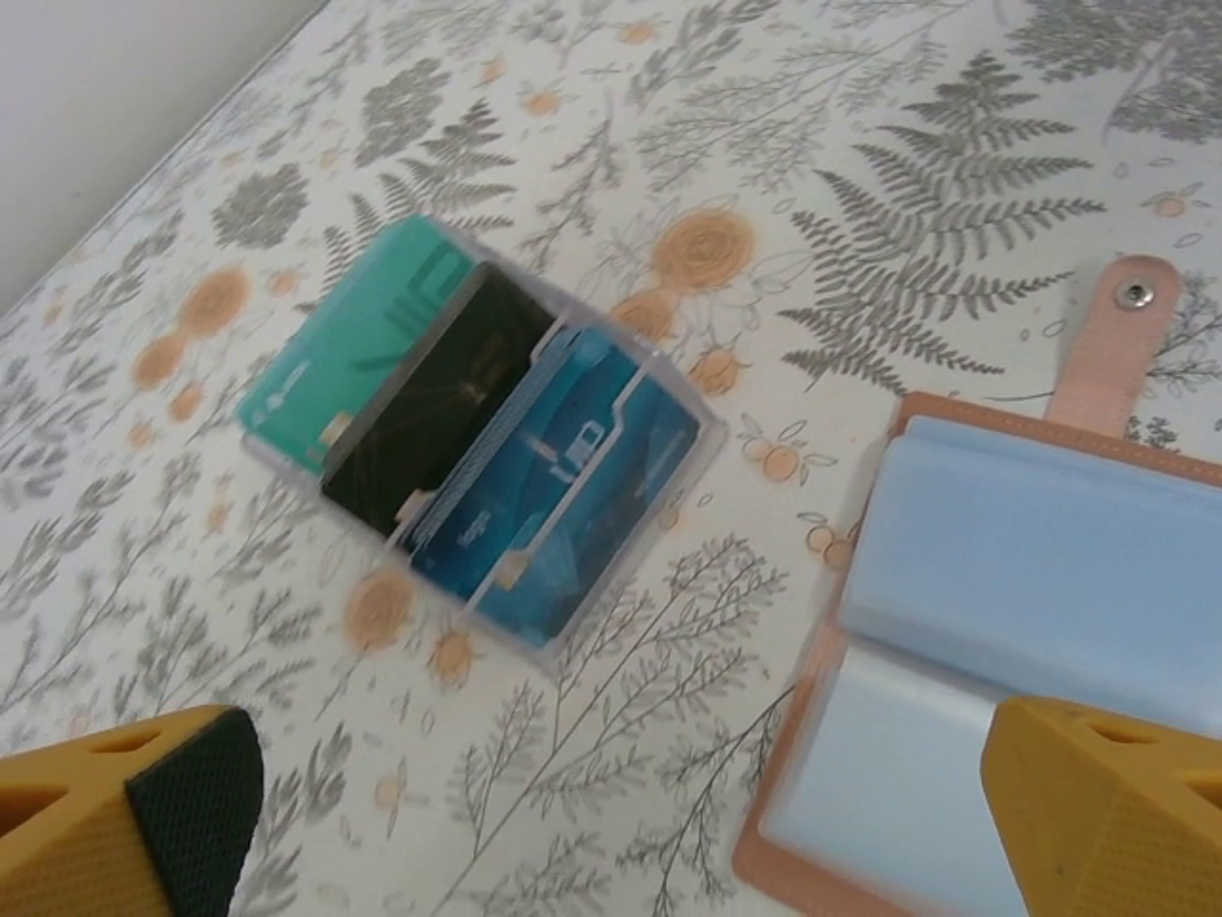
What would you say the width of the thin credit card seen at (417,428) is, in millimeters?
34 millimeters

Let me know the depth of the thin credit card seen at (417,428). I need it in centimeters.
24.1 centimeters

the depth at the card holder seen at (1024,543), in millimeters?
213 millimeters

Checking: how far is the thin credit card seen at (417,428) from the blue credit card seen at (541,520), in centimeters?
5.0 centimeters

